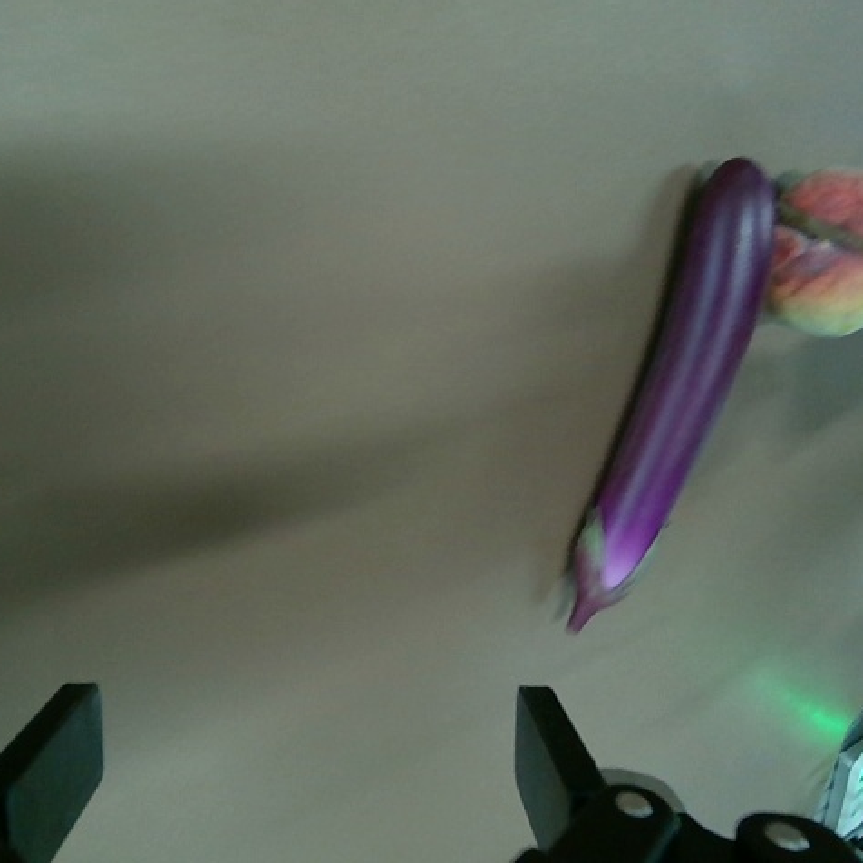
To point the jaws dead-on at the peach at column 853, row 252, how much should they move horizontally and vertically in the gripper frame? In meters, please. right by 0.232 meters / up by 0.130 meters
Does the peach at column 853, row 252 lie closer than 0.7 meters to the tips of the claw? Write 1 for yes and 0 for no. 1
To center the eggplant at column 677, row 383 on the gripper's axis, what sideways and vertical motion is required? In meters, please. right by 0.165 meters / up by 0.072 meters
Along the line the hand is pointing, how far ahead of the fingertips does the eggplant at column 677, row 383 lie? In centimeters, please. 18.0 centimeters
